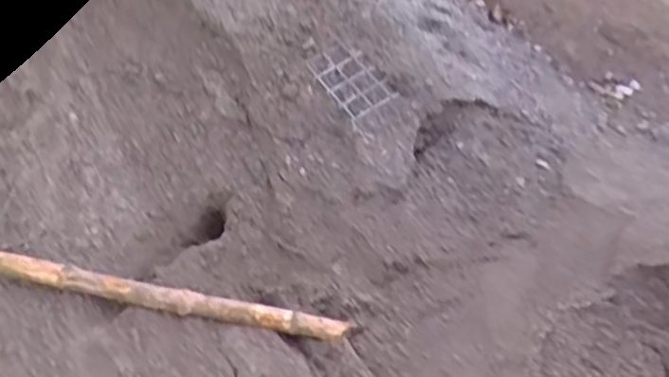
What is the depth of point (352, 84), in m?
1.794
